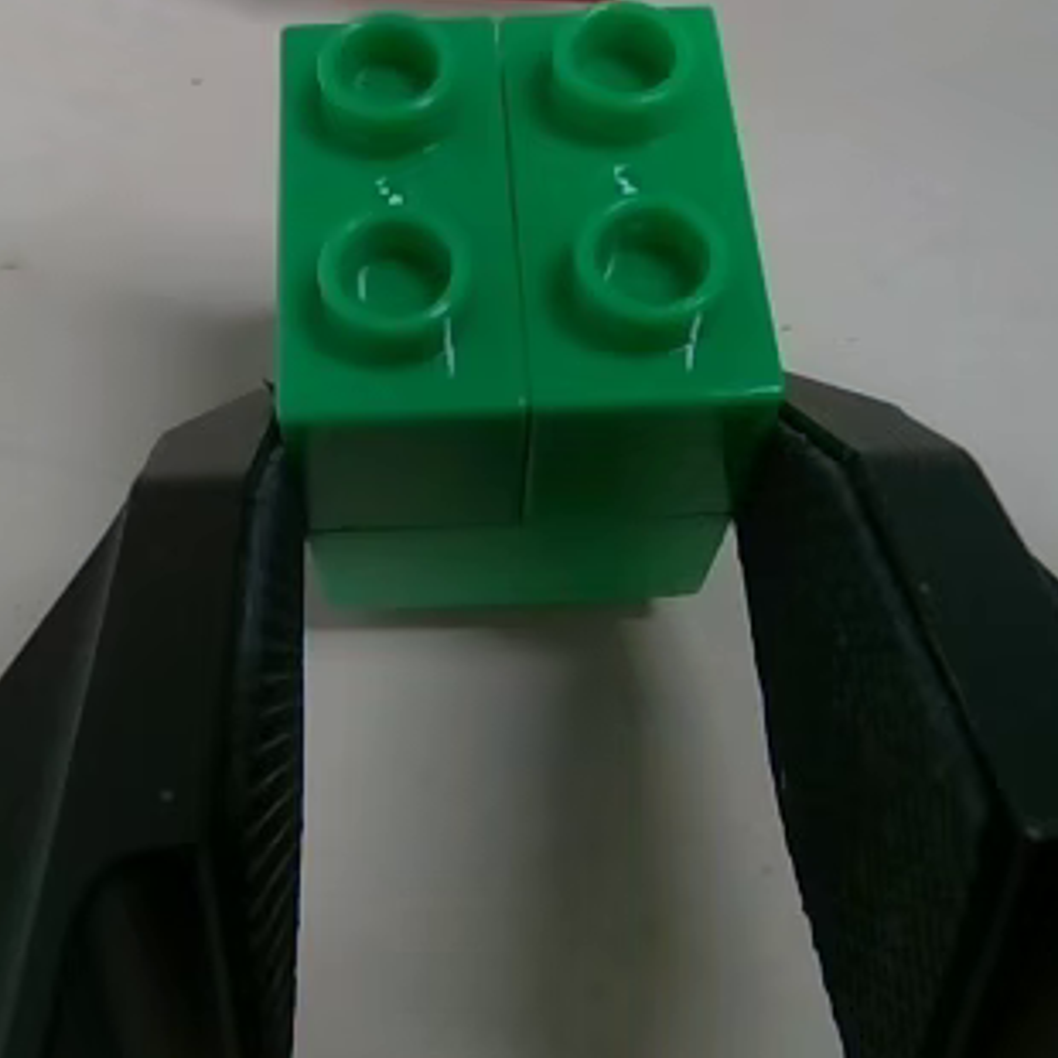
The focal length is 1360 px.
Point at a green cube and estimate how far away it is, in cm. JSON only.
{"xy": [401, 315], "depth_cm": 9.1}
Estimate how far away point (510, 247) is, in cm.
9.1
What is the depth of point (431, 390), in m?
0.09
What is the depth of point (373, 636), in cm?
11.3
